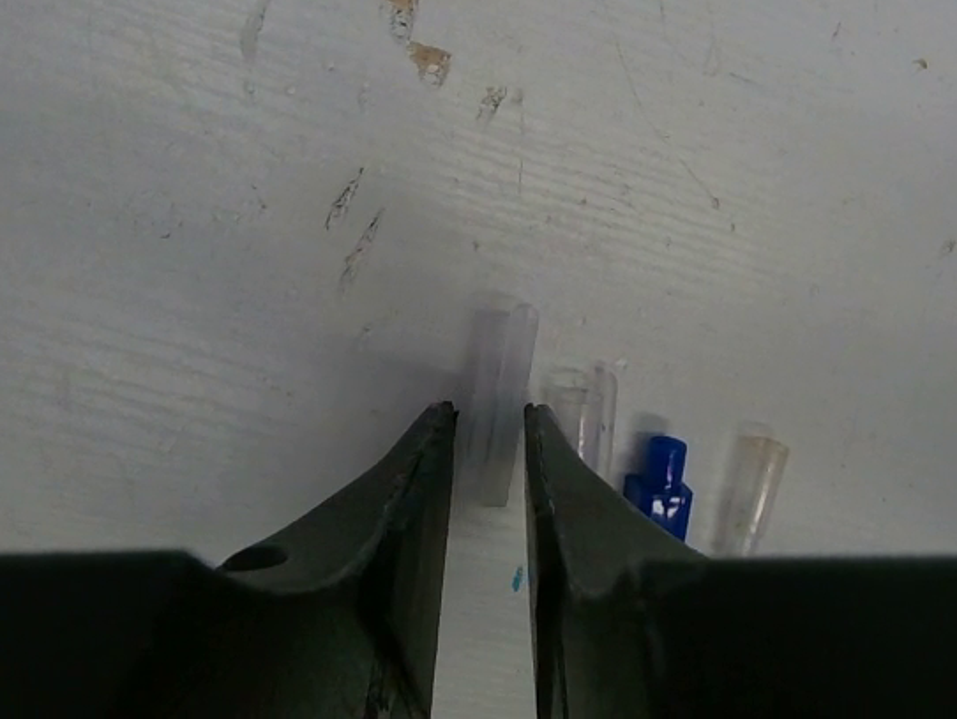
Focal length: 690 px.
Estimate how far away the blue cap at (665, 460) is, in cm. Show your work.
True span ≈ 1.2 cm
Opposite edges: (663, 487), (667, 436)
Span in the image = √((667 − 663)² + (487 − 436)²) = 51 px
Depth = focal length × true span ÷ span in the image = 690 × 1.2 ÷ 51 = 16.2 cm
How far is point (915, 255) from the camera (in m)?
0.170
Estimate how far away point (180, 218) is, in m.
0.133
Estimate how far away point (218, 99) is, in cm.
13.1
